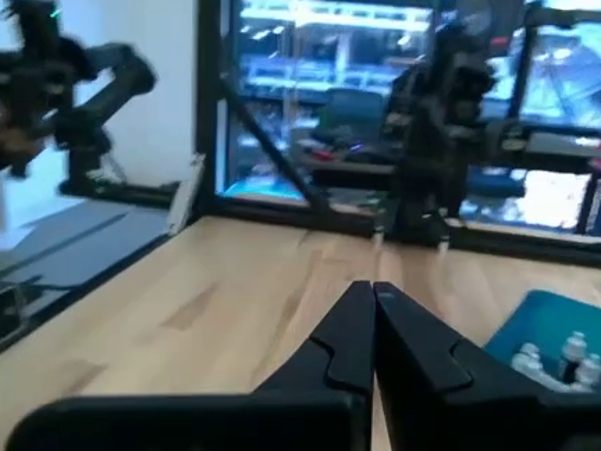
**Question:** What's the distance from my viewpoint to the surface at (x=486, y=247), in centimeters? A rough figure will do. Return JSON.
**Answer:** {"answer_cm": 72}

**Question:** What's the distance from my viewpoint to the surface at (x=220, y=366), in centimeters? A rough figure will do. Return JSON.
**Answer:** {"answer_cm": 41}

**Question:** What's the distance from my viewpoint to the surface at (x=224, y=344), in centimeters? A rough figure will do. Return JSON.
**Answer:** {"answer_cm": 44}

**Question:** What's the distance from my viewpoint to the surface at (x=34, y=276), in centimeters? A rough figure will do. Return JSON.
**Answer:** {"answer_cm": 55}

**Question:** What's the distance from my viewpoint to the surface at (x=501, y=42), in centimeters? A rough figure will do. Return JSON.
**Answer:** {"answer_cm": 110}

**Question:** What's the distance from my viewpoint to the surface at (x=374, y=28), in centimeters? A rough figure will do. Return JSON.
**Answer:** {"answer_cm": 319}

